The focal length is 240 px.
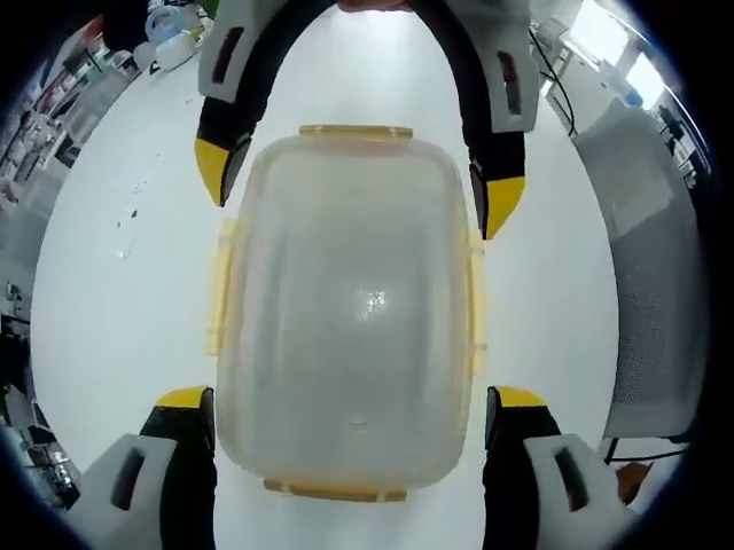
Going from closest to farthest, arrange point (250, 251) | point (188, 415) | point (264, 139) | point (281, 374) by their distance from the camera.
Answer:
point (188, 415) < point (281, 374) < point (250, 251) < point (264, 139)

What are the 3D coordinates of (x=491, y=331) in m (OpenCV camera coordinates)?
(0.097, 0.040, 0.160)

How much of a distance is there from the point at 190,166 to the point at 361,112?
19.4 cm

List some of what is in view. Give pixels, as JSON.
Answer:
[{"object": "white table", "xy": [103, 298]}]

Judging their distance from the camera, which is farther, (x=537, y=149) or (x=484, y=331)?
(x=537, y=149)

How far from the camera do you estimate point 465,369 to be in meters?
0.15

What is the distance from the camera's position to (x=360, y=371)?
0.15 metres

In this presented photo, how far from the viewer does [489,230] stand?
0.12m

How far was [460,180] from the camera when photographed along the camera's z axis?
0.19 metres

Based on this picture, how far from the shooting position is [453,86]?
0.758 feet

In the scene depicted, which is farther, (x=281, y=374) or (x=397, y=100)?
(x=397, y=100)

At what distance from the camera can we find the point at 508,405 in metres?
0.08

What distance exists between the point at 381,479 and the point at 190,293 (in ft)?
0.68

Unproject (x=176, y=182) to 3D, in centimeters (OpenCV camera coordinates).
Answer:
(-20.3, -10.4, 19.3)

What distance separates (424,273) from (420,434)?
0.387ft

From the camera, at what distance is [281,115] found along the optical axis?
0.693ft

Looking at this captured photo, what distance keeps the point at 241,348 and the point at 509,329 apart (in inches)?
7.94

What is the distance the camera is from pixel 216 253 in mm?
174
